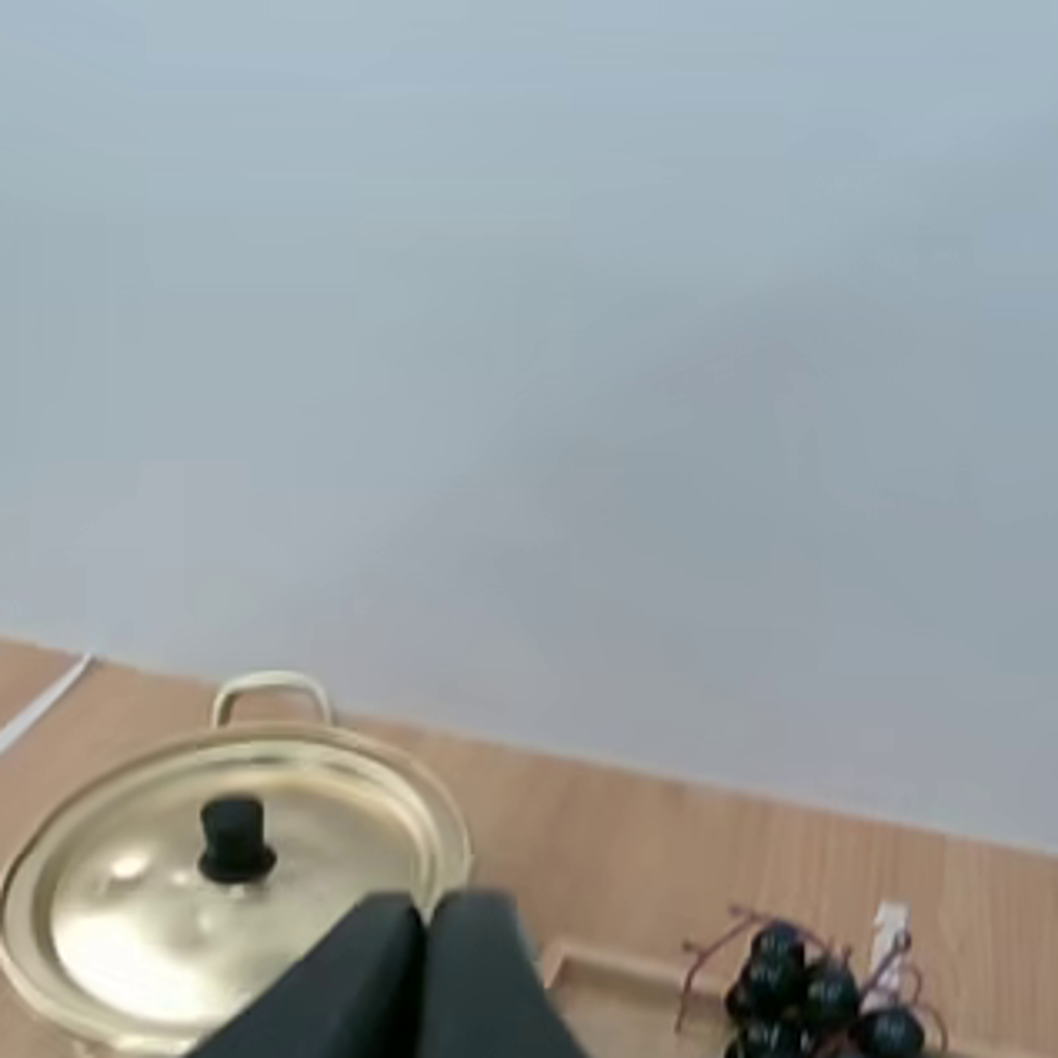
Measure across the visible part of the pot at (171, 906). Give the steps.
Physical span ~ 17.0 cm
Edges: (10, 986), (415, 761)
Apparent span = sqrt((415 - 10)**2 + (986 - 761)**2) = 463 px
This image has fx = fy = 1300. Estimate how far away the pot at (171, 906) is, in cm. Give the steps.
Depth = focal length * physical span / apparent span = 1300 * 17.0 / 463 = 47.7 cm
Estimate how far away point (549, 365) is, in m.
0.558
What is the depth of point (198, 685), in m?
0.706
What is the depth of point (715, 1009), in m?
0.495
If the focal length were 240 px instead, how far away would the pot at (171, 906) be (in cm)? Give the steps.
Depth = focal length * physical span / apparent span = 240 * 17.0 / 463 = 8.8 cm
